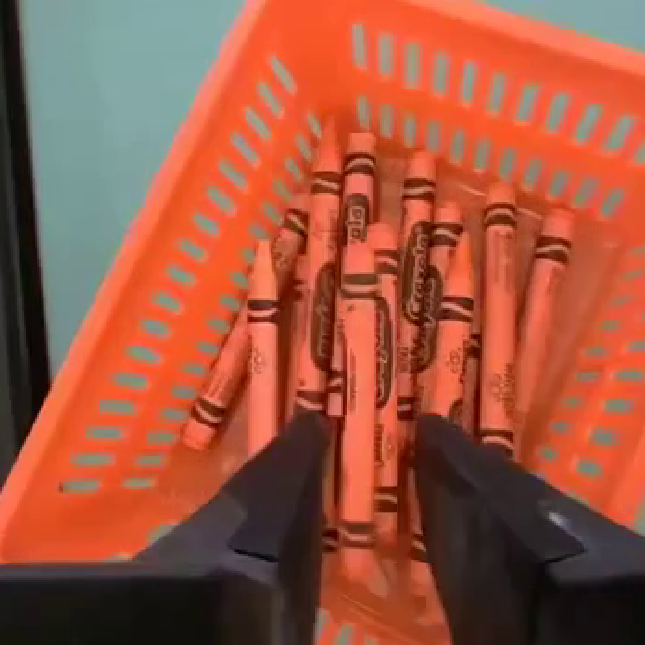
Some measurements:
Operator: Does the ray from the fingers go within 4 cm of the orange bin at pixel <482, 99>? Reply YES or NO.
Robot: NO
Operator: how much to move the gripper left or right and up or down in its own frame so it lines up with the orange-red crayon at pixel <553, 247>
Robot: right: 5.9 cm and up: 2.2 cm
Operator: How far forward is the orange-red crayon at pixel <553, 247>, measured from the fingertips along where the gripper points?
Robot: roughly 7.5 cm
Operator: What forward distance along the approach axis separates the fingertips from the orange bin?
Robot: roughly 6.7 cm
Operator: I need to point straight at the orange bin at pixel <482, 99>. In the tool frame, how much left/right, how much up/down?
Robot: right: 3.3 cm and up: 6.2 cm
